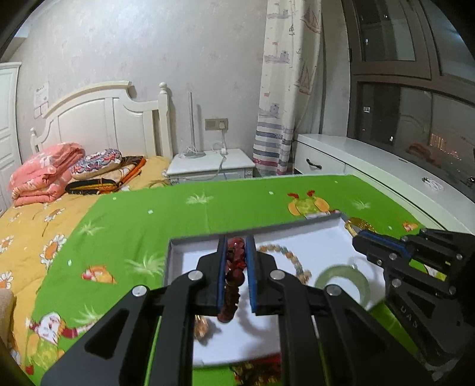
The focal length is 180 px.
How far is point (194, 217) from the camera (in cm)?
34.3
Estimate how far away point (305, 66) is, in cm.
70.7
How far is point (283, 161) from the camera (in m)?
0.98
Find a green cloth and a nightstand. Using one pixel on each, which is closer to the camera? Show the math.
Green cloth: at (124, 233), depth: about 28.9 cm
Nightstand: at (238, 165), depth: about 107.3 cm
Depths: 28.9 < 107.3
Closer to the camera: green cloth
